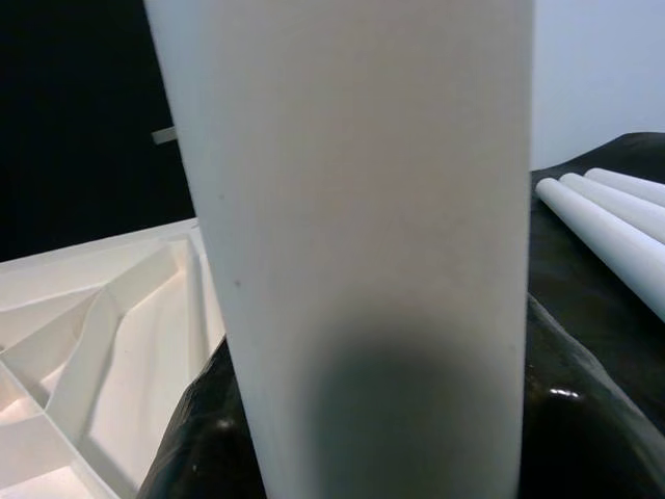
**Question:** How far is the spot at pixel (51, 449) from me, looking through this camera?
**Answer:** Around 198 mm.

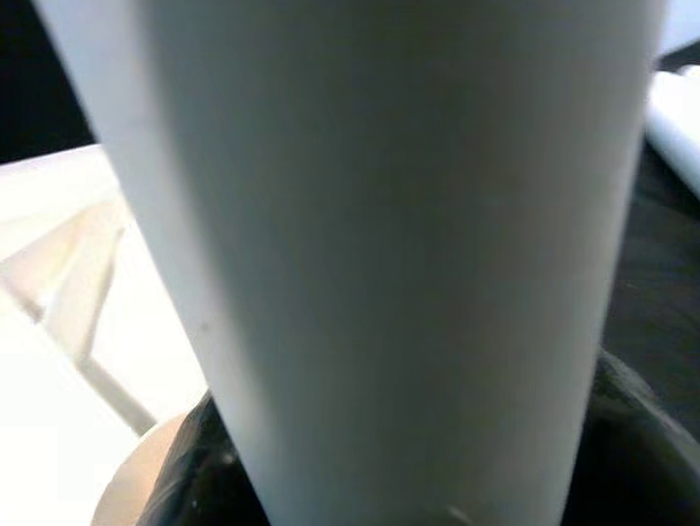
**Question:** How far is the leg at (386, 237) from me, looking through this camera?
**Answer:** Around 44 mm.

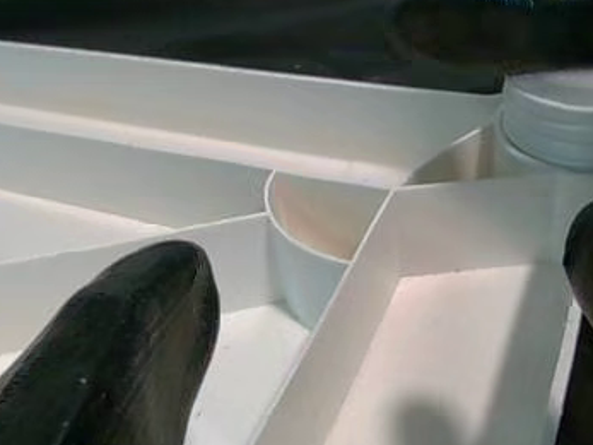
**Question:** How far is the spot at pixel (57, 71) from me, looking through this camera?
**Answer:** Around 302 mm.

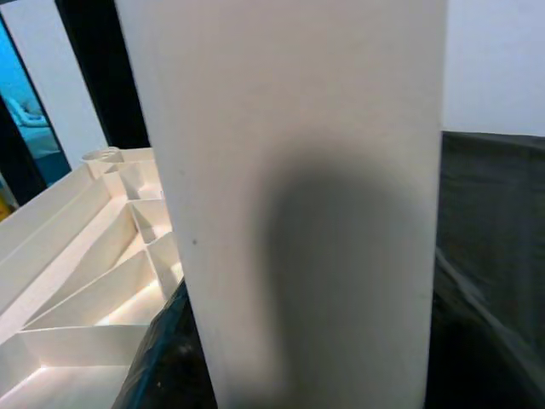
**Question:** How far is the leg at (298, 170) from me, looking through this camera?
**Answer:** Around 51 mm.

